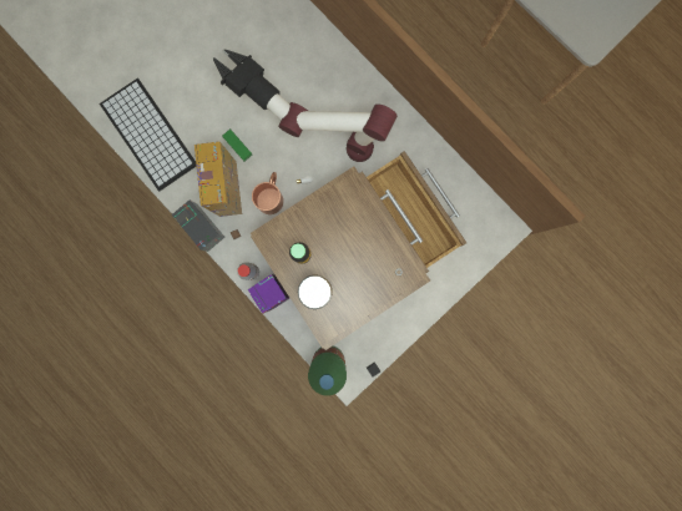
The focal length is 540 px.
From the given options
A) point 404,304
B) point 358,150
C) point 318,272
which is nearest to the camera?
point 318,272

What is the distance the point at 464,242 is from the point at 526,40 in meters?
1.55

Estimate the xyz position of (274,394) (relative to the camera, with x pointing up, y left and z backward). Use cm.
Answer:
(-61.0, 29.0, -238.9)

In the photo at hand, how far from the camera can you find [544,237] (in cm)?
243.7

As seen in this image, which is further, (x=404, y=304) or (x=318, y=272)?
(x=404, y=304)

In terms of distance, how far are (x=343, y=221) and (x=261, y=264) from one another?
31.8cm

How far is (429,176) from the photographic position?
143.7 cm

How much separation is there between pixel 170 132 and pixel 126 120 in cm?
12.7

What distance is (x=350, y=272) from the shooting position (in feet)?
4.18

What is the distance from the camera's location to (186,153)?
58.24 inches

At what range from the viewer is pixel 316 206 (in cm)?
128.1

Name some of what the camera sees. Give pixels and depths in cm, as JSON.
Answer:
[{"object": "can", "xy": [314, 292], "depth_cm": 116.0}, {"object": "keyboard", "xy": [148, 135], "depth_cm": 148.1}, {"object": "box", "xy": [217, 180], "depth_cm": 127.4}]

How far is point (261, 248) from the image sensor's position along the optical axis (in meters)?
1.27

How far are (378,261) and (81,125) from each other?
1.84 metres

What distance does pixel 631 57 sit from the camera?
248.5cm

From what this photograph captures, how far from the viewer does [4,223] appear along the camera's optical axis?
241.9cm

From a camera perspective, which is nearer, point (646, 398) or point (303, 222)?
point (303, 222)

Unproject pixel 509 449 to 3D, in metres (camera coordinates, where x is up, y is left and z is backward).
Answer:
(-0.840, -0.730, -2.386)
